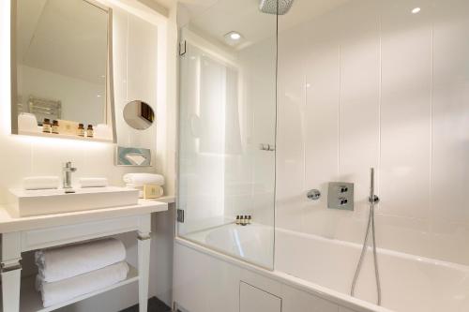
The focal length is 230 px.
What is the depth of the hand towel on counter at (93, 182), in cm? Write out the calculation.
Opposite edges: (78, 183), (108, 182)
Actual size ≈ 17.4 cm
Size in pixels = √((108 - 78)² + (183 - 182)²) = 30 px
Depth = focal length · actual size / size in pixels = 230 · 17.4 / 30 = 133.4 cm
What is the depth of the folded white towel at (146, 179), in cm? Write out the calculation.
Opposite edges: (123, 180), (164, 179)
Actual size ≈ 29.2 cm
Size in pixels = √((164 - 123)² + (180 - 179)²) = 41 px
Depth = focal length · actual size / size in pixels = 230 · 29.2 / 41 = 163.8 cm
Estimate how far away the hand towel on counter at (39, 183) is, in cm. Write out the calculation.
Opposite edges: (22, 183), (59, 182)
Actual size ≈ 19.1 cm
Size in pixels = √((59 - 22)² + (183 - 182)²) = 37 px
Depth = focal length · actual size / size in pixels = 230 · 19.1 / 37 = 118.7 cm
